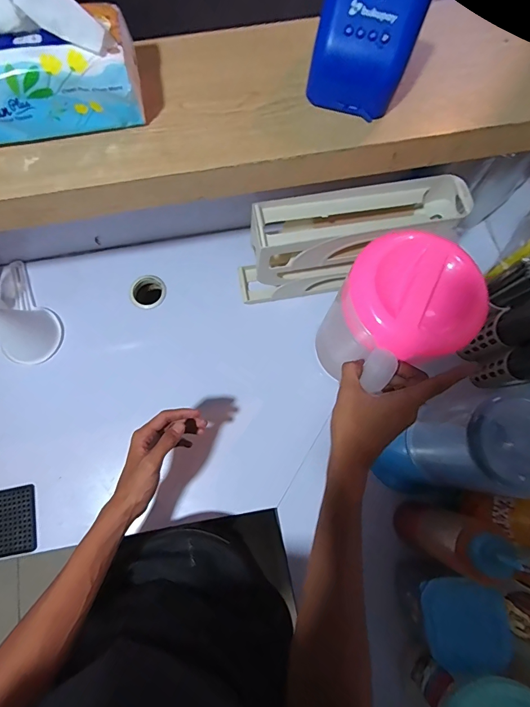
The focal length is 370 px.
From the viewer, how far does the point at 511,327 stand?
0.546 meters

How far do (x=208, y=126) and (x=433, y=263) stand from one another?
0.299m

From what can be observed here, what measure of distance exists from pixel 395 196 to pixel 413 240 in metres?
0.141

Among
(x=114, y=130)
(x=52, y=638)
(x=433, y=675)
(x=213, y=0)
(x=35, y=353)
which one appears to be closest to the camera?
(x=52, y=638)

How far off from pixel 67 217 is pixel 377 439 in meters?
0.425

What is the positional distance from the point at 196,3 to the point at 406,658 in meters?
1.787

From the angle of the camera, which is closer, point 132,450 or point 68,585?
point 68,585

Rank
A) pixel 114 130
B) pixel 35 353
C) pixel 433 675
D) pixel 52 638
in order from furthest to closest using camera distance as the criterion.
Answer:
pixel 35 353 → pixel 433 675 → pixel 114 130 → pixel 52 638

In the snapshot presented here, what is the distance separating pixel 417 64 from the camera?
458 millimetres

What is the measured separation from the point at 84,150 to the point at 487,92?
46.6cm

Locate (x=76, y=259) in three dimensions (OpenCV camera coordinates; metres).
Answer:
(-0.359, -0.177, 0.680)

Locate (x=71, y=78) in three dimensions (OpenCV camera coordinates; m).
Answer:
(-0.187, -0.264, 0.342)

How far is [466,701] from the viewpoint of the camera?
42.3cm

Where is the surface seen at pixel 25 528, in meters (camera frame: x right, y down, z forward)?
(-0.378, 0.275, 0.562)

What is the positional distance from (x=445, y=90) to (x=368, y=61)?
0.124 metres

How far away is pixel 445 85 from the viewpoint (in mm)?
453

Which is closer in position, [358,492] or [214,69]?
[358,492]

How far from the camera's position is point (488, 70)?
46.1 cm

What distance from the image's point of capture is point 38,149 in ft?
1.285

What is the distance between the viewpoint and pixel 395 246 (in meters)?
0.445

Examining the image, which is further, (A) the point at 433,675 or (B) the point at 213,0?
(B) the point at 213,0

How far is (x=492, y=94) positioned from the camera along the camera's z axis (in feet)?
1.484

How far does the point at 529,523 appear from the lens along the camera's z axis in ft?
1.462
